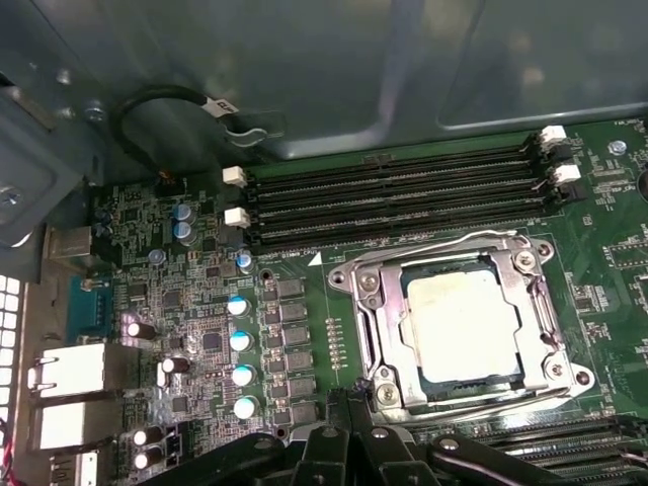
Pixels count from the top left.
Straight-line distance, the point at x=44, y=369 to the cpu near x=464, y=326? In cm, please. 16.2 centimetres
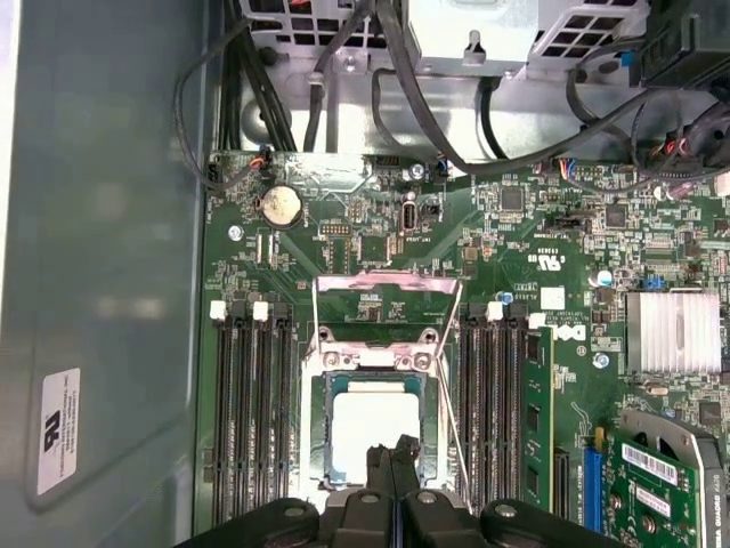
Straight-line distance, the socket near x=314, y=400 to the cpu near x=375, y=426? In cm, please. 3.4 centimetres
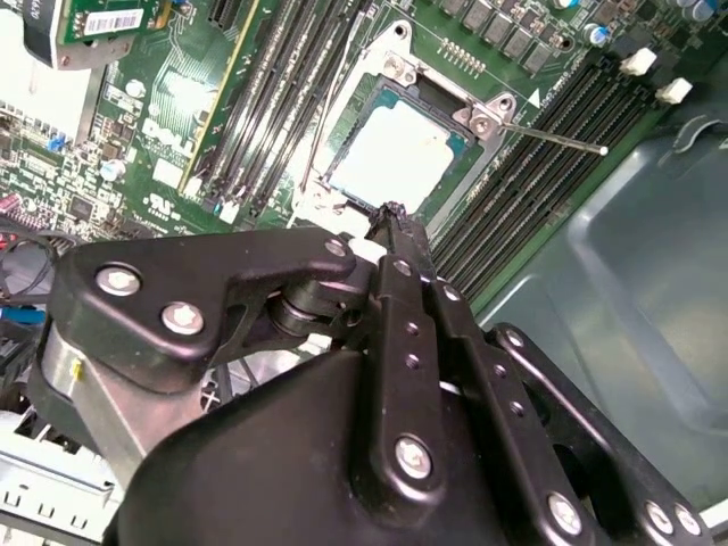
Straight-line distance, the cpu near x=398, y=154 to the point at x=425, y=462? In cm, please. 16.6 centimetres
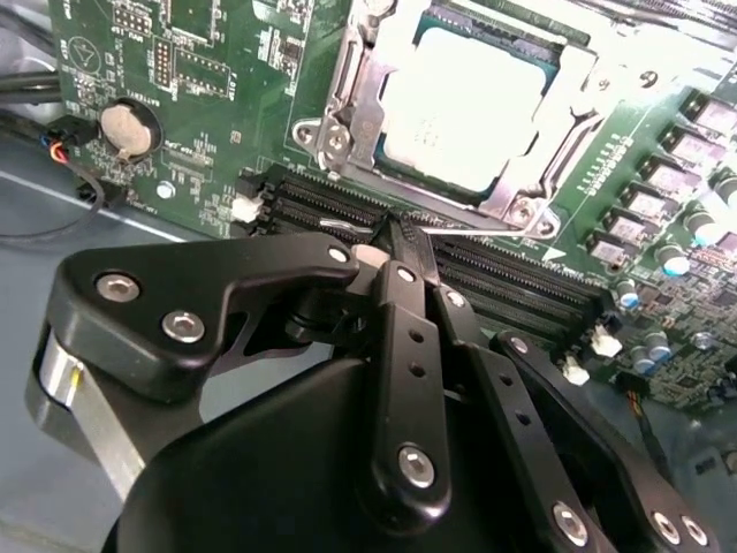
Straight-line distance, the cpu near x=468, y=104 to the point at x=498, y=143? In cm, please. 1.6 centimetres
